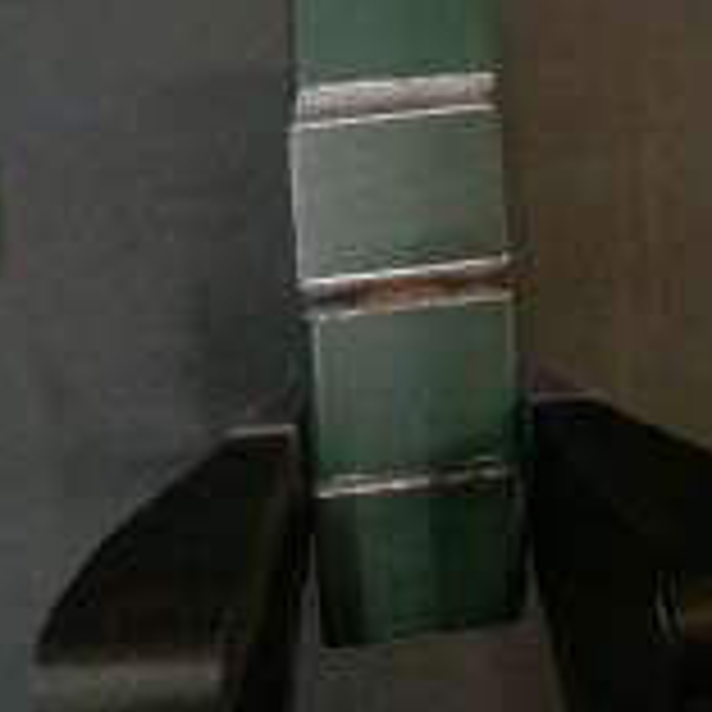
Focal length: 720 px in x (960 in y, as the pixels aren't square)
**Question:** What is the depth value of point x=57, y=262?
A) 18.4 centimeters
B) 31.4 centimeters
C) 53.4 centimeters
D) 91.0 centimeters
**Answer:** A

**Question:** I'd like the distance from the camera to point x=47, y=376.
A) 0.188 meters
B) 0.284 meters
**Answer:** A

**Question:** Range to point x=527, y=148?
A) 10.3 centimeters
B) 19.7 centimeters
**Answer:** B

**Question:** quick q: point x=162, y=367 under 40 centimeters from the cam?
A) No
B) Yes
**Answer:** B

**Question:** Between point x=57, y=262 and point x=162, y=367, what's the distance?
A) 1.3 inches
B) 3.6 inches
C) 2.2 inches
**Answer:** A

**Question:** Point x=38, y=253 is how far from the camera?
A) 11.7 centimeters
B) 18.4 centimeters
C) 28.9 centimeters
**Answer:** B

